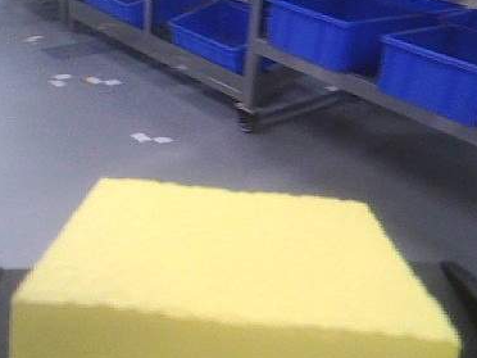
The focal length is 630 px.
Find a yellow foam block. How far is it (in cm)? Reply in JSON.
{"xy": [198, 326], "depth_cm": 7.6}
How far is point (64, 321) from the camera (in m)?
0.08
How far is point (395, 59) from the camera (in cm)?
182.3
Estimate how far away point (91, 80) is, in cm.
273.5
